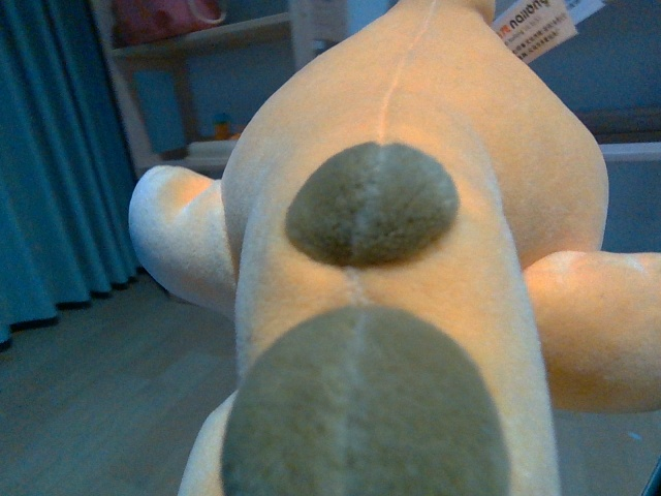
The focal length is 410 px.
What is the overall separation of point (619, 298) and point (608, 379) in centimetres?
1.9

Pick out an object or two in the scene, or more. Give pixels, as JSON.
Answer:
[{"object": "paper tag", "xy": [532, 27]}]

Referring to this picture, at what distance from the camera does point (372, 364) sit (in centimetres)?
6.3

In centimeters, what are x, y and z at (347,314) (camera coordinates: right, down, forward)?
(0.3, 1.0, 7.0)

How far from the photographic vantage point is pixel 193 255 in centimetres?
11.5

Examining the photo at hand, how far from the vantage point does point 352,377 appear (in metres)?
0.062

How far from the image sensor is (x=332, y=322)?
7.0 cm

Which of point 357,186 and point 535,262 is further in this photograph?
point 535,262

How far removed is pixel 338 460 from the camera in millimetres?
56

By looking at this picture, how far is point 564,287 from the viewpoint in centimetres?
9.7

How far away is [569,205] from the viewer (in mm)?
108

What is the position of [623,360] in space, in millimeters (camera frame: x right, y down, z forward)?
(64, 24, 90)

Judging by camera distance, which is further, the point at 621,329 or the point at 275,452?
the point at 621,329

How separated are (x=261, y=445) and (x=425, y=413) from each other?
0.084 feet

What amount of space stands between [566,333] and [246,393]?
73mm

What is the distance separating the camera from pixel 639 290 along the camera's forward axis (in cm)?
9.1

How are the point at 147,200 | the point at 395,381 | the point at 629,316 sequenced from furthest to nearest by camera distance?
the point at 147,200
the point at 629,316
the point at 395,381
